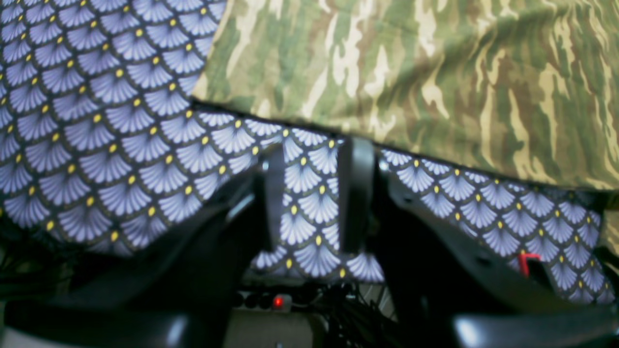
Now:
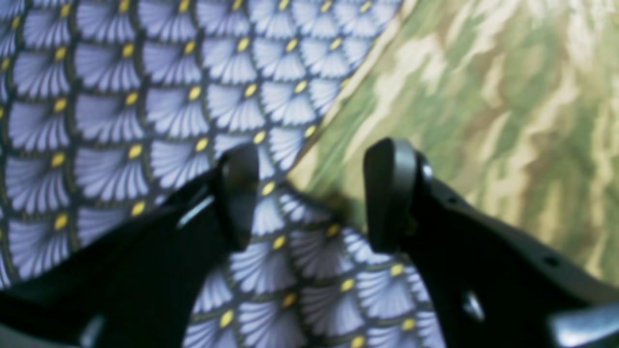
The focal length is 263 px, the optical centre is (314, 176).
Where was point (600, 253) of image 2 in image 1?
[430, 81]
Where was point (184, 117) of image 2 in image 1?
[117, 85]
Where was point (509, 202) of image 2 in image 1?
[351, 68]
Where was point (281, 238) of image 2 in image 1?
[205, 137]
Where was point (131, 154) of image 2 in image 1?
[93, 115]
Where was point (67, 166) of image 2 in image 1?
[58, 133]
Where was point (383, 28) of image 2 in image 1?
out of view
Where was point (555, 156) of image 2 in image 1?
[381, 30]
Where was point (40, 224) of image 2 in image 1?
[56, 167]
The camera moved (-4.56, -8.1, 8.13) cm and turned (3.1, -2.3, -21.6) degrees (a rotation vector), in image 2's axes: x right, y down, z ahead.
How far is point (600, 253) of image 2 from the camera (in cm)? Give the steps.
Match in image 1: (430, 81)
Lens distortion: too large to triangulate
Depth ≈ 17.2 cm
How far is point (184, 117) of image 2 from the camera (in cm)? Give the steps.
Match in image 1: (117, 85)
Lens distortion: small
Without the rotation = (117, 85) rotated by (-3.1, 2.3, 21.6) degrees = (179, 42)
Shift in y = 42 - 117 = -75 px
Pixels from centre = 42 - 176 = -134 px
Depth = (focal length · move down - pixels from centre · move ahead) / shift = (263 · (-8.1) - (-134) · 8.13) / (-75) = (-2130.3 - (-1089.42)) / (-75) = -1040.88 / (-75) = 13.9 cm
